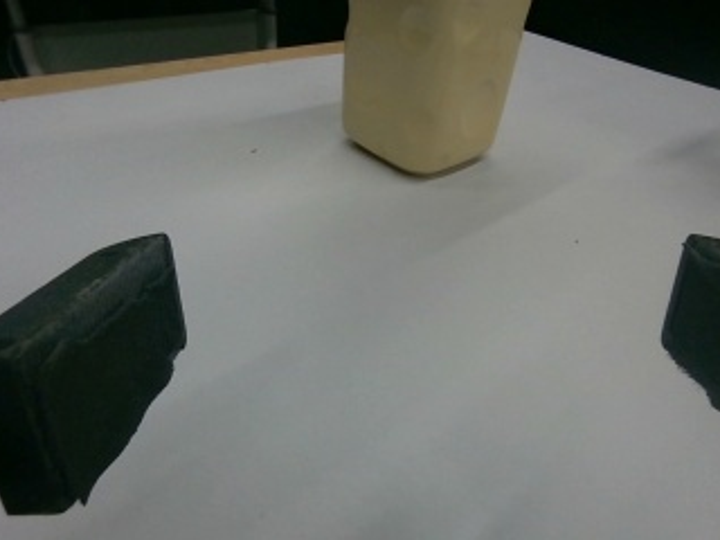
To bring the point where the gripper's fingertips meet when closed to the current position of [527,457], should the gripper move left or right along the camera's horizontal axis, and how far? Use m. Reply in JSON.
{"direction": "right", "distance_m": 0.043}

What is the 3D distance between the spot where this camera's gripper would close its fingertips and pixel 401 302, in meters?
0.103

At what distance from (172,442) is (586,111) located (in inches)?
16.73

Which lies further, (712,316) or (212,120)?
(212,120)

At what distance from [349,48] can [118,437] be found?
26.0cm

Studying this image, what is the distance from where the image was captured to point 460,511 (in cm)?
13.9

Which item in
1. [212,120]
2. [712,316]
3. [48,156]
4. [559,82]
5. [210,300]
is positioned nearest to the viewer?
[712,316]

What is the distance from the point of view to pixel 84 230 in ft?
0.756

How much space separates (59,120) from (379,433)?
0.294 m

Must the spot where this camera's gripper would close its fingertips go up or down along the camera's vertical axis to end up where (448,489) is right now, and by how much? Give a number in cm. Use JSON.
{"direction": "down", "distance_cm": 7.0}

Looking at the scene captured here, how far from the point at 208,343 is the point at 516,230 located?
0.168 m

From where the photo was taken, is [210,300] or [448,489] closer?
[448,489]

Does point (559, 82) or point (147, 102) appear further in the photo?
point (559, 82)

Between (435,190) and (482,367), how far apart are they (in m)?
0.134

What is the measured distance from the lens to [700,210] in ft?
0.976

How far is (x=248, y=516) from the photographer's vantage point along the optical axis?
5.31 inches

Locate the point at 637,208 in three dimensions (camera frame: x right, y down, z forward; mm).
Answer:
(173, -38, 292)

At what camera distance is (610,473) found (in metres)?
0.152

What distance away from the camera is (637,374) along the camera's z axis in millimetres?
185

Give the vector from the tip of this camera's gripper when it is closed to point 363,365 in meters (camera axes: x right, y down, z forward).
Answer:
(-0.010, 0.040, 0.073)

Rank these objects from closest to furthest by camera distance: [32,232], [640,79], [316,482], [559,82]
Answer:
1. [316,482]
2. [32,232]
3. [559,82]
4. [640,79]

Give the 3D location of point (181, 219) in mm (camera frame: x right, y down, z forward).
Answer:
(-87, -25, 244)

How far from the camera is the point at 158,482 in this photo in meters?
0.141

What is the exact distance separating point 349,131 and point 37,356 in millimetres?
272

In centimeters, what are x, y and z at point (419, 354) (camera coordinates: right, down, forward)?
(2.3, 3.2, 18.6)

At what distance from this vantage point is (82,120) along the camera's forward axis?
0.323 metres

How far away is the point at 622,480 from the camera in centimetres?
15.0
